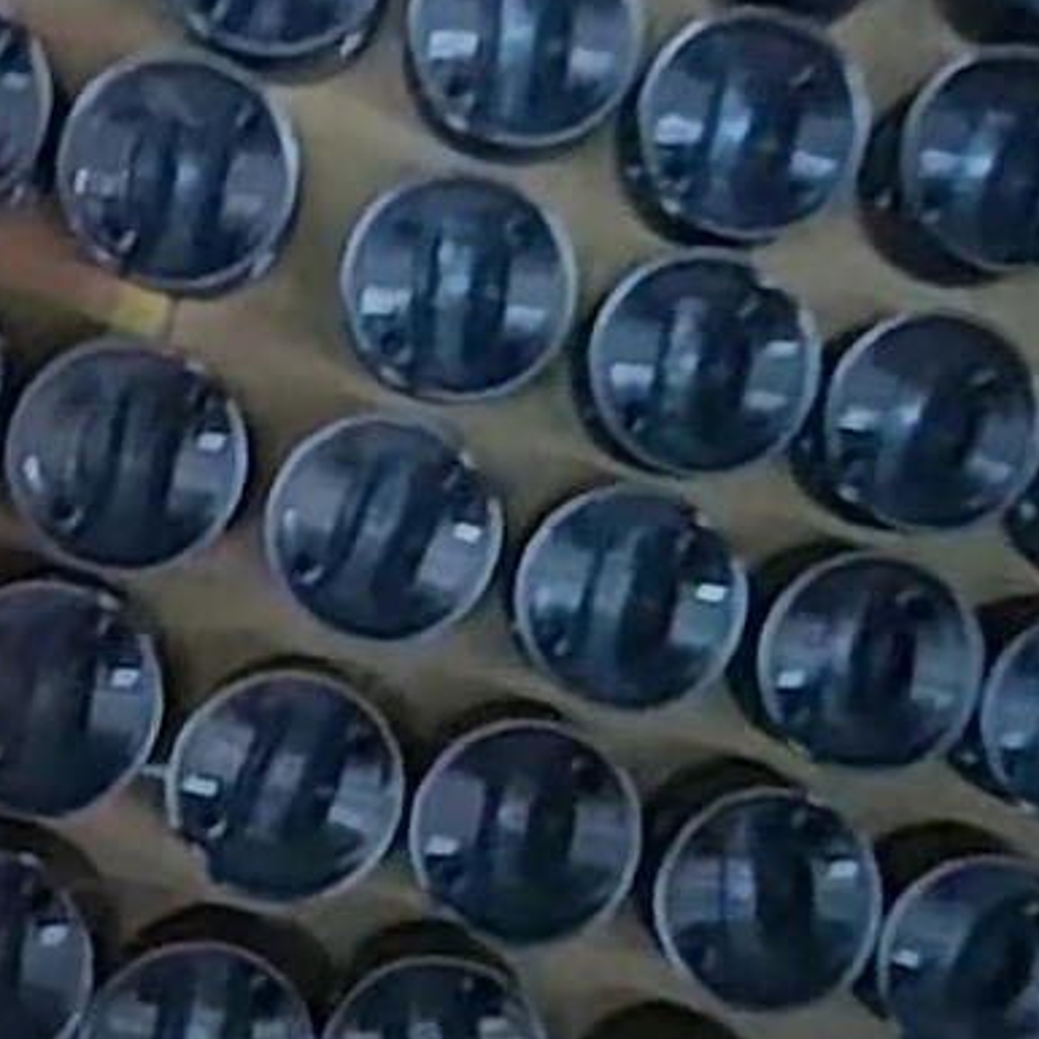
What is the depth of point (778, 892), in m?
0.756
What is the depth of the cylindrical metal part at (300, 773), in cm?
76.4
